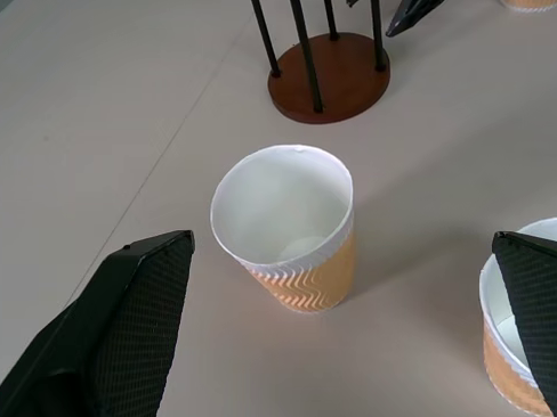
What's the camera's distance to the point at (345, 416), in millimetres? Close to 241 millimetres.
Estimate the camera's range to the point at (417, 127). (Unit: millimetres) That's 333 millimetres.
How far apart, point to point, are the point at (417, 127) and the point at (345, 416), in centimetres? Around 20.8 centimetres, point to point.
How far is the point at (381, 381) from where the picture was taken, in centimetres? It's 24.6 centimetres away.
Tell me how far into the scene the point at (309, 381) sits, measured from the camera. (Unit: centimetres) 25.6 centimetres from the camera.
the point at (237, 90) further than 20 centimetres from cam yes
